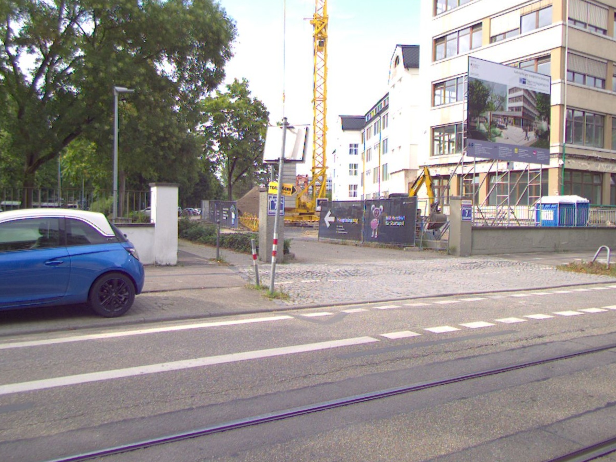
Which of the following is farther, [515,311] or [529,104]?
[529,104]

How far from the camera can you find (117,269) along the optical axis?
23.7 feet

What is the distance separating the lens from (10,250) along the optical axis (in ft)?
21.1

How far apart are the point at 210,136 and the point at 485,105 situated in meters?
30.1

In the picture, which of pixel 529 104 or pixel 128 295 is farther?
pixel 529 104

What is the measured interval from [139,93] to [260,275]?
28.4ft

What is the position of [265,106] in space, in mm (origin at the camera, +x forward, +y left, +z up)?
(43783, 3718, 10274)

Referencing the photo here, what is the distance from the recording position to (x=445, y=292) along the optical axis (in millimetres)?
10500

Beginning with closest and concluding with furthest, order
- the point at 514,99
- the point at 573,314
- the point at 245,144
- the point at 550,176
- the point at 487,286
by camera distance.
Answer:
the point at 573,314, the point at 487,286, the point at 514,99, the point at 550,176, the point at 245,144

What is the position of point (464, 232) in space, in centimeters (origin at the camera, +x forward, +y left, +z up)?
(1816, -535, -4)

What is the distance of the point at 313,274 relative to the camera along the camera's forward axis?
11579 mm

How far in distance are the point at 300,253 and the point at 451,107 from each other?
108 feet

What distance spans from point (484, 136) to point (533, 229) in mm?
4069

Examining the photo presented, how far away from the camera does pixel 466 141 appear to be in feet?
62.0

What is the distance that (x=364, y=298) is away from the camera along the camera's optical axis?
31.1 feet

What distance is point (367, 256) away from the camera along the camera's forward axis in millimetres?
15614

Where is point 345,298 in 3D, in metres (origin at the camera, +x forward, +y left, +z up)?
(9.28, -0.66, -1.15)

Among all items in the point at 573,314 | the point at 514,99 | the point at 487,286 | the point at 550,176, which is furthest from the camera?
the point at 550,176

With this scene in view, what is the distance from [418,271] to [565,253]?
850cm

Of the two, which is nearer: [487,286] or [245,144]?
[487,286]

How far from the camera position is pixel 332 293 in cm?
956

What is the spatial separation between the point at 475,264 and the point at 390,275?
3.92m

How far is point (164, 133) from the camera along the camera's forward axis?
17.7 metres
